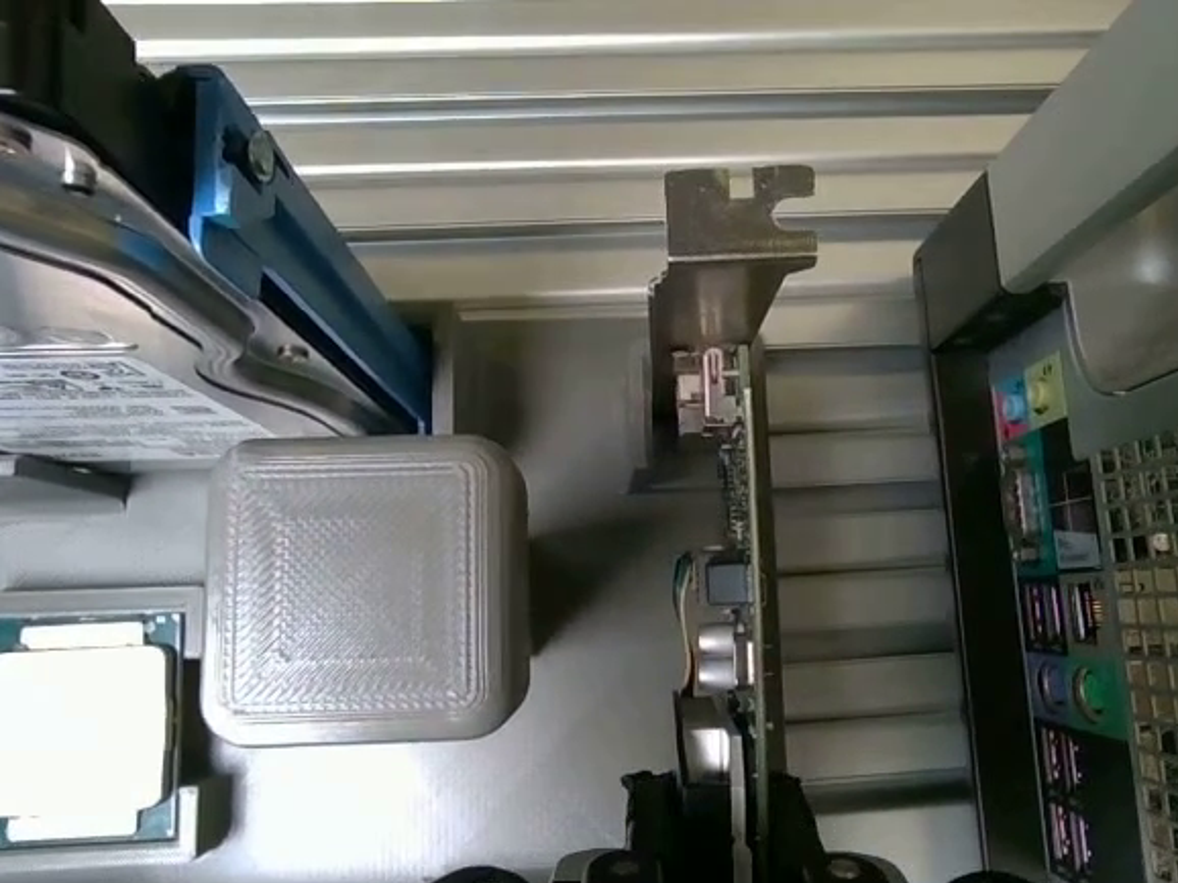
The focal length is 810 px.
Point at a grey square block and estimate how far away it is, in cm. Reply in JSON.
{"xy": [369, 594], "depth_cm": 7.2}
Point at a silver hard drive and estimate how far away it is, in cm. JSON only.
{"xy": [102, 345], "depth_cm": 11.0}
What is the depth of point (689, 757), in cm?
13.6
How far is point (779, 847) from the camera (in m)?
0.119
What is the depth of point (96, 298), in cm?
9.6
